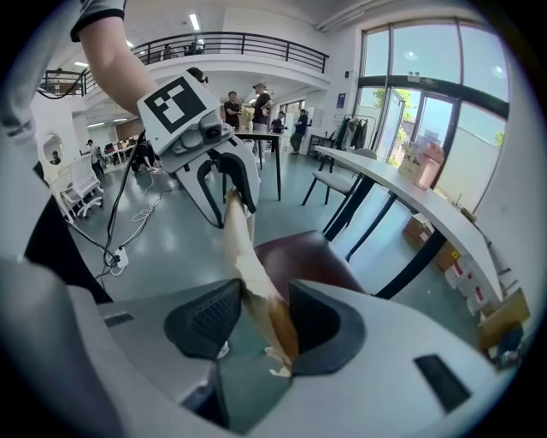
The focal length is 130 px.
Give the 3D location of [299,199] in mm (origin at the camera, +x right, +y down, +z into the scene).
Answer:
(444, -244, 1719)

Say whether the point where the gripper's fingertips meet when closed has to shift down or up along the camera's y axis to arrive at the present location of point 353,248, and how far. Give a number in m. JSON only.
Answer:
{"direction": "down", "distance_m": 0.214}

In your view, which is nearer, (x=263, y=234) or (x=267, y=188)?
(x=263, y=234)

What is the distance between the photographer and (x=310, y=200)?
173.4cm

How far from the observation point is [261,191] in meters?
1.81

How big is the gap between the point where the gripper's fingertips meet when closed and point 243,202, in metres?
0.11

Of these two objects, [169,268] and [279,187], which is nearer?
[169,268]

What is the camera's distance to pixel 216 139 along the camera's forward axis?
14.0 centimetres

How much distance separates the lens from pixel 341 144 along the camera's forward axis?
10.018ft

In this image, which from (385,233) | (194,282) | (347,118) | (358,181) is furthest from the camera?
(347,118)

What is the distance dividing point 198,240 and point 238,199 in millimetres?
1049

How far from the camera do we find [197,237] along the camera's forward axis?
106.7 centimetres

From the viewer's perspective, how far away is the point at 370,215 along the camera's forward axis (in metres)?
1.62

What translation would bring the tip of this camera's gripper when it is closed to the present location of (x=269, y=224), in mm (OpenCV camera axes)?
(32, 18, 1179)

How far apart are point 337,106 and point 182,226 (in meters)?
4.88

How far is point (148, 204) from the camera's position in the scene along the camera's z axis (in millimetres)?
1331

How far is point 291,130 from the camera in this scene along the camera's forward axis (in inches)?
166.00

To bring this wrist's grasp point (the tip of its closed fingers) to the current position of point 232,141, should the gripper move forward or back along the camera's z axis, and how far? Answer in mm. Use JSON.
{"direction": "forward", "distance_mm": 50}

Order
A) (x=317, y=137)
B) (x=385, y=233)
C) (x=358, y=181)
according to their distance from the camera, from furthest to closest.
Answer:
(x=317, y=137) → (x=385, y=233) → (x=358, y=181)

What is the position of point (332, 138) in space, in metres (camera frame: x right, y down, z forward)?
(1.995, -2.441, 3.337)

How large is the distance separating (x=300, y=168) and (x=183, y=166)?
9.982ft

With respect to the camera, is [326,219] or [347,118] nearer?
[326,219]

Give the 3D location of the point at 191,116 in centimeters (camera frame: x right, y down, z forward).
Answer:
(-8.2, -10.8, 10.5)

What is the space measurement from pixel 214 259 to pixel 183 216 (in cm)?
69.5

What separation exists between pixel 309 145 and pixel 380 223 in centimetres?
386.1

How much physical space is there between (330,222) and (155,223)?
71.52 inches

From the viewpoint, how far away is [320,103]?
3440mm
